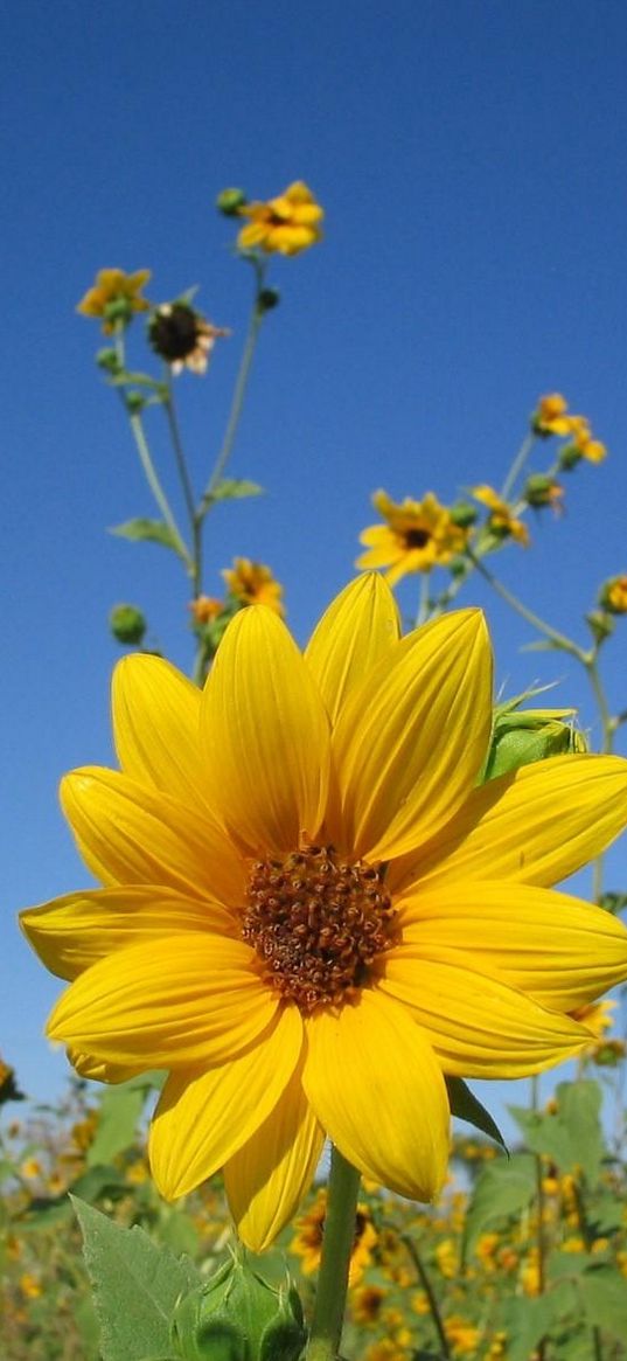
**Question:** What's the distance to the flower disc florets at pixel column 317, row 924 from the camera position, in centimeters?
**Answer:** 33.2 centimeters

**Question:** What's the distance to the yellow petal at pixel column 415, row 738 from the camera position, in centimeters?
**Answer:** 32.5 centimeters

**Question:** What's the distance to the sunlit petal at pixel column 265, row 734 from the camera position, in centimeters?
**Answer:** 32.7 centimeters

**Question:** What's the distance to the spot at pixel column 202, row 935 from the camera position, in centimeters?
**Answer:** 32.7 centimeters

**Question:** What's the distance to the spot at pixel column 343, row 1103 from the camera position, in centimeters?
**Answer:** 30.6 centimeters

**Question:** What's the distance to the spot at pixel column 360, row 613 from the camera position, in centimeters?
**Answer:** 32.5 centimeters

